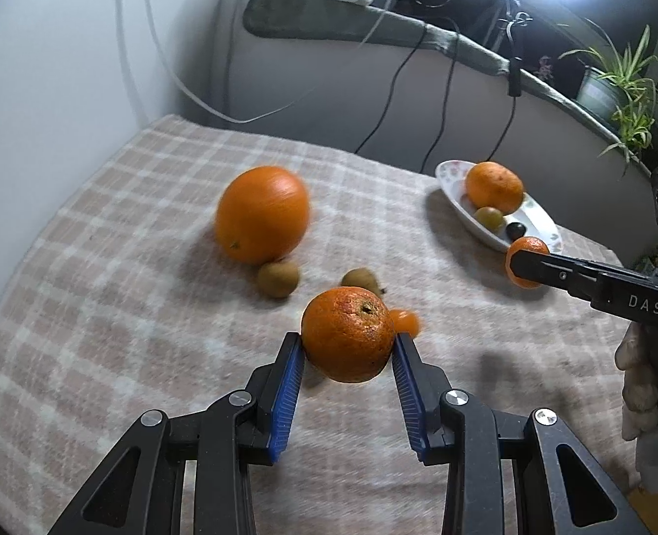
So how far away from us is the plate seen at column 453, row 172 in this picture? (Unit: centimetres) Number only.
33.4
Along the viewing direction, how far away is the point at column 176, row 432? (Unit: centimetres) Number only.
6.7
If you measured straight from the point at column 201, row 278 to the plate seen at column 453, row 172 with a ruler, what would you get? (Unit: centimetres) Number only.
30.3
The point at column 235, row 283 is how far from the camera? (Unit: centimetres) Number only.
19.6
